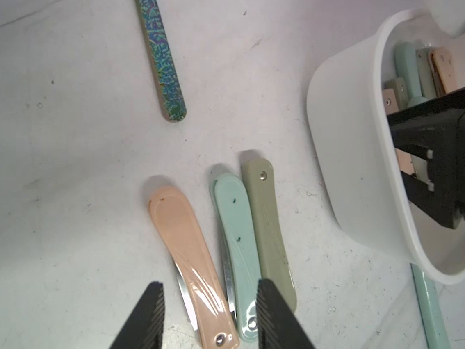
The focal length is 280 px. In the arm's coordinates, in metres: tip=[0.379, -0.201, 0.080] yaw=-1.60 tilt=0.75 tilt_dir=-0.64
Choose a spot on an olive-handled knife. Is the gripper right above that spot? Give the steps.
Olive-handled knife: at (267, 224)
Where the gripper would land: (200, 292)
Offset right in the picture ≈ 0.077 m
Offset up in the picture ≈ 0.007 m
Picture right, in the arm's axes = (cos(yaw), sin(yaw)) = (cos(-1.60), sin(-1.60)) = (-0.029, -1.000)
Picture up, in the arm's axes = (-sin(yaw), cos(yaw)) = (1.000, -0.029)
Move = offset right × picture right + offset up × picture up = 0.077 × (-0.029, -1.000) + 0.007 × (1.000, -0.029) = (0.005, -0.077) m
Goal = tip + move = (0.379, -0.201) + (0.005, -0.077) = (0.384, -0.278) m
Distance to move = √(0.005² + (-0.077)²) = 0.077 m
Lined up (within 0.02 m)? 0.077 ≥ 0.02, so no
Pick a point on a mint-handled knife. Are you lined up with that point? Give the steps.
Mint-handled knife: at (236, 241)
Where the gripper would land: (200, 292)
Offset right in the picture ≈ 0.054 m
Offset up in the picture ≈ 0.000 m
Picture right, in the arm's axes = (cos(yaw), sin(yaw)) = (cos(-1.60), sin(-1.60)) = (-0.029, -1.000)
Picture up, in the arm's axes = (-sin(yaw), cos(yaw)) = (1.000, -0.029)
Move = offset right × picture right + offset up × picture up = 0.054 × (-0.029, -1.000) + 0.000 × (1.000, -0.029) = (-0.002, -0.054) m
Goal = tip + move = (0.379, -0.201) + (-0.002, -0.054) = (0.377, -0.255) m
Distance to move = √((-0.002)² + (-0.054)²) = 0.054 m
Lined up (within 0.02 m)? 0.054 ≥ 0.02, so no
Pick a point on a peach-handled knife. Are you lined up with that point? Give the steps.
Peach-handled knife: at (186, 259)
Where the gripper would land: (200, 292)
Offset right in the picture ≈ 0.020 m (measured in the arm's xy plane; from this camera angle, the point appears left of the landing spot)
Offset up in the picture ≈ -0.006 m (measured in the arm's xy plane; from this camera angle, the point appears above the landing spot)
Picture right, in the arm's axes = (cos(yaw), sin(yaw)) = (cos(-1.60), sin(-1.60)) = (-0.029, -1.000)
Picture up, in the arm's axes = (-sin(yaw), cos(yaw)) = (1.000, -0.029)
Move = offset right × picture right + offset up × picture up = 0.020 × (-0.029, -1.000) + (-0.006) × (1.000, -0.029) = (-0.007, -0.020) m
Goal = tip + move = (0.379, -0.201) + (-0.007, -0.020) = (0.372, -0.221) m
Distance to move = √((-0.007)² + (-0.020)²) = 0.021 m
Lined up (within 0.02 m)? 0.021 ≥ 0.02, so no
